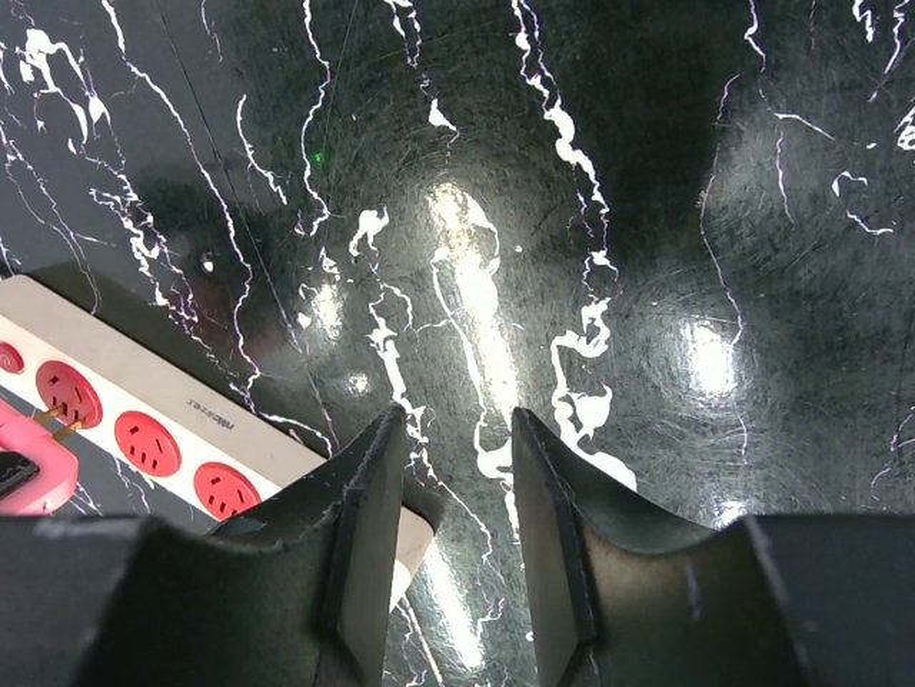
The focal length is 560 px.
To move the view from the red power button near (10, 361) over to the cream power strip, should the camera pan left or right?
Answer:
right
To crop away whatever lies beyond the red power button near (10, 361), on the side opposite the cream power strip, which edge of the image would you trim, right or left?
Answer:
left
